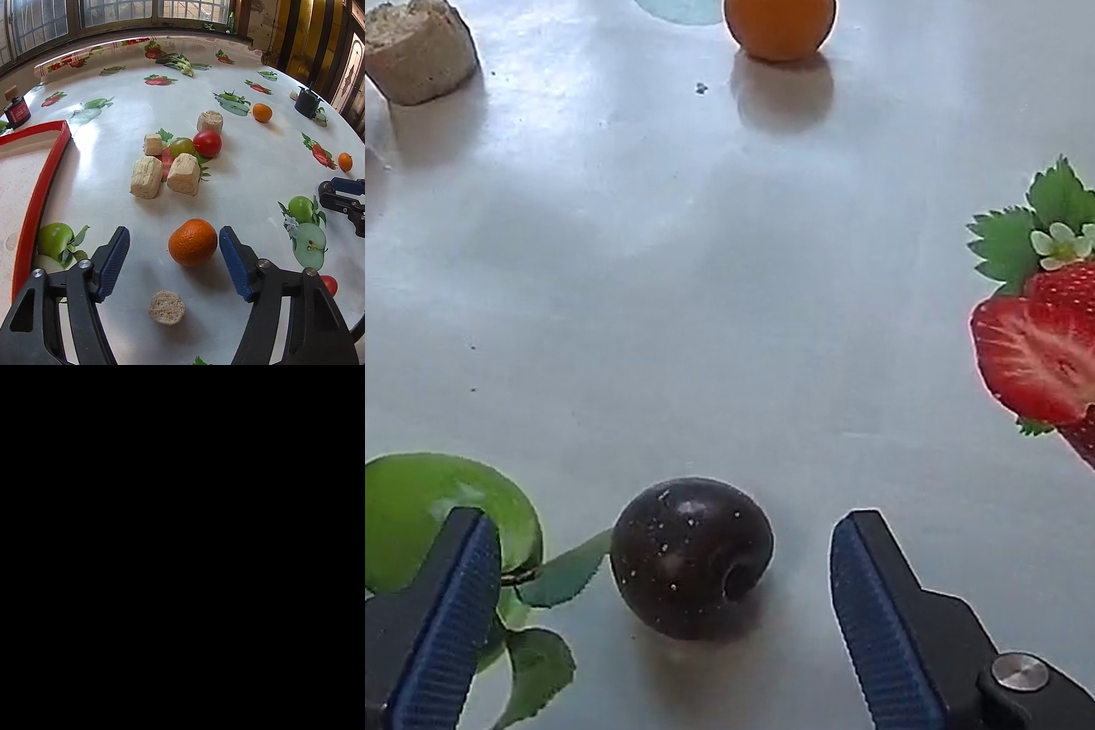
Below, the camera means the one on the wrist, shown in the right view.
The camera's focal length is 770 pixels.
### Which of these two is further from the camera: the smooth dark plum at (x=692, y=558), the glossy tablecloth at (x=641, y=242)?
The glossy tablecloth.

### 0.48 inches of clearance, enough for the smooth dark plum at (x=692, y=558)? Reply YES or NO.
NO.

